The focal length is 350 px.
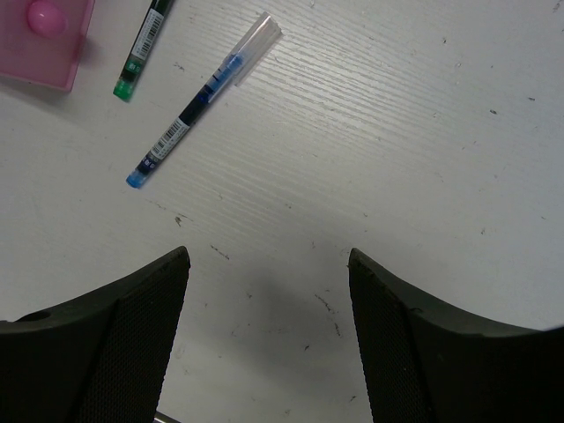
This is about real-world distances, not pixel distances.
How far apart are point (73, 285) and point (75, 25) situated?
183 millimetres

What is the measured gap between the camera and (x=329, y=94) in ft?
0.71

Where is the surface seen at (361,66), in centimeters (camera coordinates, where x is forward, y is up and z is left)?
(21.1, 9.3, -4.9)

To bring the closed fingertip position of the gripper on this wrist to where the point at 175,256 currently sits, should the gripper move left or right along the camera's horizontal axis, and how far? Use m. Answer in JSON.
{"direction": "left", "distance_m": 0.035}

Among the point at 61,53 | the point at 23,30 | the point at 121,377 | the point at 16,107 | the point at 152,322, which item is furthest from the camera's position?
the point at 16,107

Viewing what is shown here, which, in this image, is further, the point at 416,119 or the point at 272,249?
the point at 272,249

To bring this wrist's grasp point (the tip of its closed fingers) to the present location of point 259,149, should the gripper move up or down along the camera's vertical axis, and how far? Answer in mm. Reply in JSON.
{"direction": "up", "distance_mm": 61}

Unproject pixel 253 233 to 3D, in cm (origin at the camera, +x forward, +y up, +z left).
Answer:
(23.7, -1.2, 2.0)

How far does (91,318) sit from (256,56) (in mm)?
190

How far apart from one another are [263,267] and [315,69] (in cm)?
13.4

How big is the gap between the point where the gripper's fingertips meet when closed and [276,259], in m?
0.09

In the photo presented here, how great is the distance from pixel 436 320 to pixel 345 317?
0.17m

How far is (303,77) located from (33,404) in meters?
0.20

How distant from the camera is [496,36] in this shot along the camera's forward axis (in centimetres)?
20.0

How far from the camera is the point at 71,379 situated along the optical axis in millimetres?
67

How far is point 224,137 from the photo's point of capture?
0.23 meters

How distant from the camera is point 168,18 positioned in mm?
219

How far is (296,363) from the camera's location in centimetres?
25.1

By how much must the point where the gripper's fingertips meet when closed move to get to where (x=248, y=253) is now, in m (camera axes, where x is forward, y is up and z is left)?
(0.091, -0.009, 0.017)

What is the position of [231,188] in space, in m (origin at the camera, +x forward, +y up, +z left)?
(0.234, 0.019, 0.034)

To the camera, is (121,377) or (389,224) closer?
(121,377)

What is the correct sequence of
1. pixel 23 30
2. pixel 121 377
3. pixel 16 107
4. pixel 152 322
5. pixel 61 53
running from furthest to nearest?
pixel 16 107
pixel 61 53
pixel 23 30
pixel 152 322
pixel 121 377

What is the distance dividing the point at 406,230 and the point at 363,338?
4.80 inches

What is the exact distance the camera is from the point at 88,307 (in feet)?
0.27

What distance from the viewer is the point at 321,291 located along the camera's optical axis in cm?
23.9

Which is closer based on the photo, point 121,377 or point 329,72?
point 121,377

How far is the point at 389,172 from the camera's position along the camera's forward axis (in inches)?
8.67
